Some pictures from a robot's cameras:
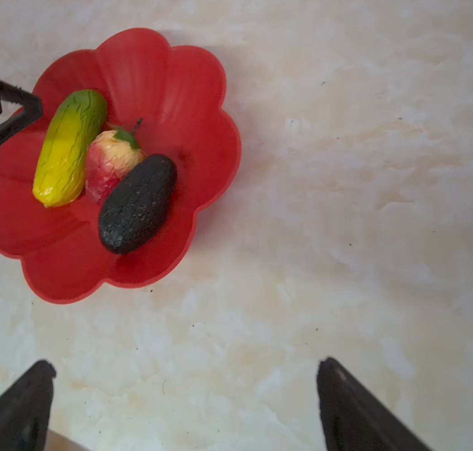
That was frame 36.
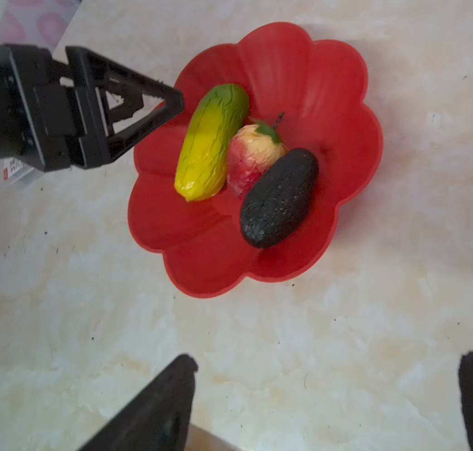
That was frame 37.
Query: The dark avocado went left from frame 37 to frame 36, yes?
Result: yes
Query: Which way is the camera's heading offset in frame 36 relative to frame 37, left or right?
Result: right
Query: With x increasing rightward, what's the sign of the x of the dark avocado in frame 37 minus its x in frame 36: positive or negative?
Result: positive
